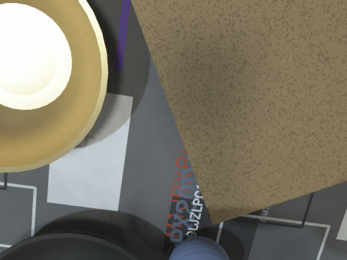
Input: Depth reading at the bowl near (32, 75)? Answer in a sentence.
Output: It's roughly 0.205 meters from the lens.
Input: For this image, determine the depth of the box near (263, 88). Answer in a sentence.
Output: The box near (263, 88) sits about 0.165 meters away.
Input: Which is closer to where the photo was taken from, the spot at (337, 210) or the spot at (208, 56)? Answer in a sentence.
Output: That's the spot at (208, 56).
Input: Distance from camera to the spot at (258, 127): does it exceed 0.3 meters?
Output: no
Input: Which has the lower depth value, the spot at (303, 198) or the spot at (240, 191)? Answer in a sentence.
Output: Pretty sure it's the spot at (240, 191).
